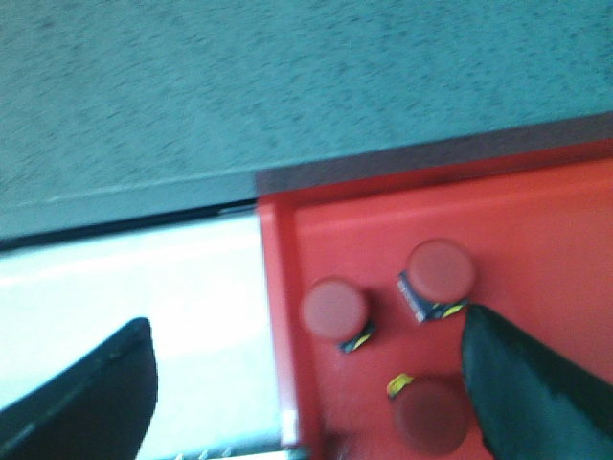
Camera distance of the point at column 215, row 211, in centimetres? A rough figure will do. Format: JSON
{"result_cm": 38}

The point at column 90, row 242 is how far from the point at column 148, row 31, in centimetres? A rough figure will do. Format: JSON
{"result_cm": 17}

For this image, determine the depth of the point at column 273, row 446. Give it in centimetres. A rough figure will do. Format: JSON
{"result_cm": 32}

If you measured straight from the point at column 167, row 50 to the point at column 607, row 323 with a ruler, what would you get, in centimetres? A rough figure will do. Format: JSON
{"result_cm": 34}

At what distance from the camera does the point at column 167, row 50 appear, in centimetres? A rough figure will do. Format: JSON
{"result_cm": 32}

Which of the point at column 90, row 242 and the point at column 90, row 82 is at the greater distance from the camera? Format: JSON
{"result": "point at column 90, row 242"}

